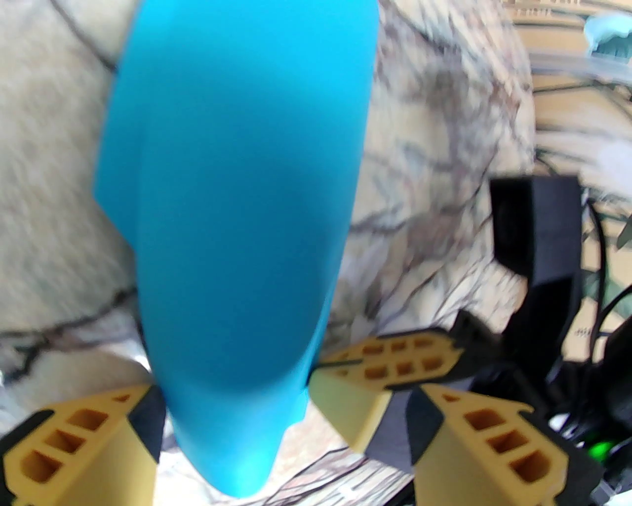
Comparing the point at (219, 434) with the point at (477, 223), the nearer to the camera is the point at (219, 434).
Between the point at (219, 434) and the point at (444, 189), the distance is 0.185 m.
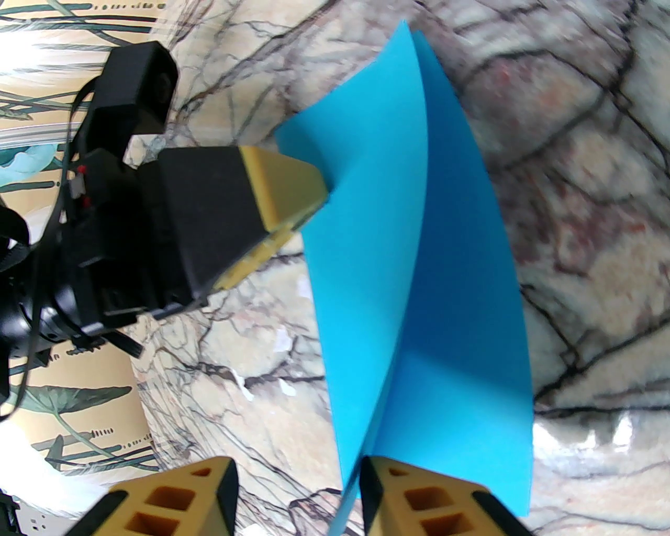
Comparing the point at (69, 516) with the point at (525, 330), the nearer to the camera is the point at (525, 330).
Between the point at (469, 242) and the point at (69, 516), the distance is 0.918 m.
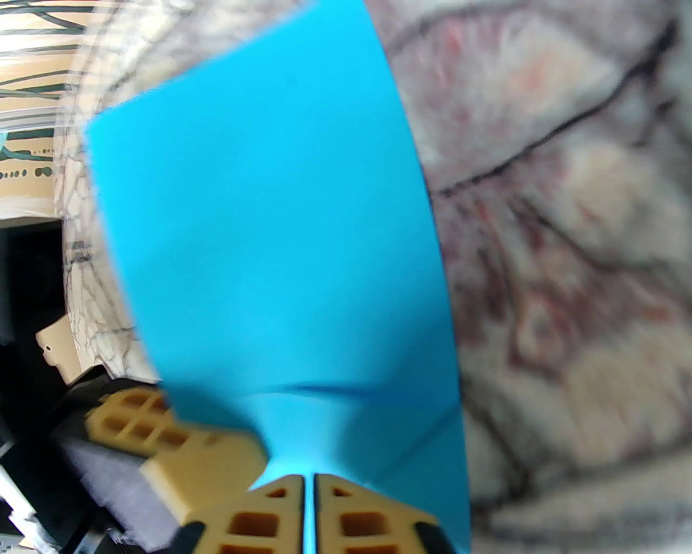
Comparing the point at (371, 501) with the point at (52, 402), the nearer to the camera is the point at (371, 501).
Between the point at (371, 501) and the point at (158, 215), the distance is 0.094 m.
